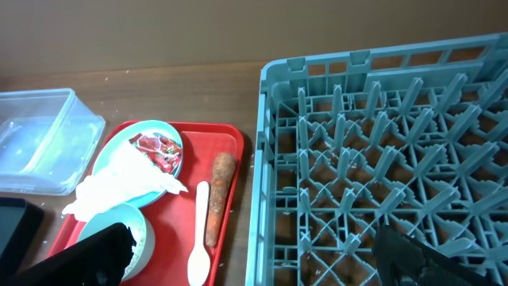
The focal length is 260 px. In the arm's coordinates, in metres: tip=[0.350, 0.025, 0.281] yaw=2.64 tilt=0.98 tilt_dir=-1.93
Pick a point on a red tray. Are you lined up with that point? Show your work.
Red tray: pixel (209, 139)
Where the gripper would land if it went straight down: (295, 279)
Offset right in the picture ≈ -0.143 m
Offset up in the picture ≈ 0.234 m
Picture right, in the arm's axes = (cos(yaw), sin(yaw)) = (cos(2.64), sin(2.64)) = (-0.877, 0.481)
Picture up, in the arm's axes = (-sin(yaw), cos(yaw)) = (-0.481, -0.877)
Move = offset right * picture right + offset up * picture up = -0.143 * (-0.877, 0.481) + 0.234 * (-0.481, -0.877) = (0.013, -0.274) m
New position = tip + move = (0.350, 0.025) + (0.013, -0.274) = (0.363, -0.249) m
Length of the move = sqrt(0.013^2 + (-0.274)^2) = 0.274 m
Lined up (within 0.02 m)? 0.274 >= 0.02, so no
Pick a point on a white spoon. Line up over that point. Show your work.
White spoon: pixel (198, 265)
Where the gripper would land if it went straight down: (295, 279)
Offset right in the picture ≈ -0.136 m
Offset up in the picture ≈ 0.017 m
Picture right, in the arm's axes = (cos(yaw), sin(yaw)) = (cos(2.64), sin(2.64)) = (-0.877, 0.481)
Picture up, in the arm's axes = (-sin(yaw), cos(yaw)) = (-0.481, -0.877)
Move = offset right * picture right + offset up * picture up = -0.136 * (-0.877, 0.481) + 0.017 * (-0.481, -0.877) = (0.111, -0.080) m
New position = tip + move = (0.350, 0.025) + (0.111, -0.080) = (0.461, -0.055) m
Length of the move = sqrt(0.111^2 + (-0.080)^2) = 0.137 m
Lined up before moving (within 0.02 m)? 0.137 >= 0.02, so no
